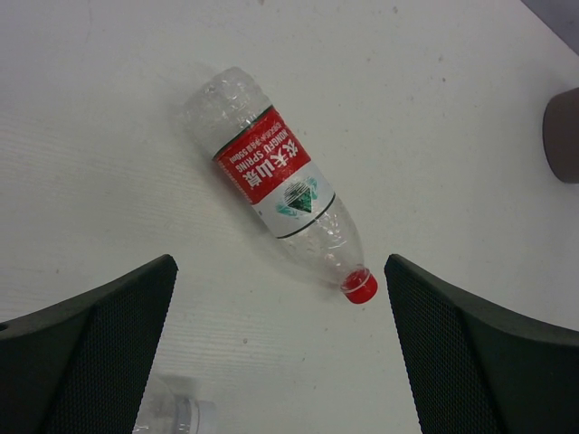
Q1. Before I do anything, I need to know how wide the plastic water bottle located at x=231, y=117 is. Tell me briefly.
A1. 2.3 inches, roughly.

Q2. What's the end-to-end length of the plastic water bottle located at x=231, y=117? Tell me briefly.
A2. It's 8.9 inches long.

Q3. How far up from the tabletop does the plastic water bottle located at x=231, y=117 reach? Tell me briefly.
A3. Its top is 2.4 inches up.

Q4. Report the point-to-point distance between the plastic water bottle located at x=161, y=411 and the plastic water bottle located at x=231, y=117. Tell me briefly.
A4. Somewhere around 8.3 inches.

